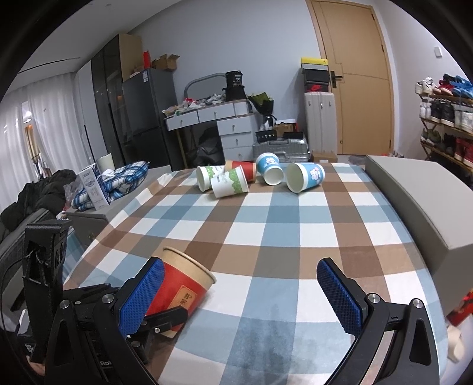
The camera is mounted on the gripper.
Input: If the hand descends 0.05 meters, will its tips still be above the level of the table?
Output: yep
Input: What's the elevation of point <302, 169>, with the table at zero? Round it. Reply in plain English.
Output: Point <302, 169> is 0.06 meters above the table.
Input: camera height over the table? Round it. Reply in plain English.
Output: The lens's height over the table is 0.20 meters.
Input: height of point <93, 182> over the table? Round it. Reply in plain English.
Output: Relative to the table, the height of point <93, 182> is 0.13 meters.
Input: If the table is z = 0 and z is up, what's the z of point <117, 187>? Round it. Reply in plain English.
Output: Relative to the table, the height of point <117, 187> is 0.07 meters.
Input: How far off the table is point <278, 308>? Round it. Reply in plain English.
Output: Measured up from the table, point <278, 308> is at 0.00 meters.
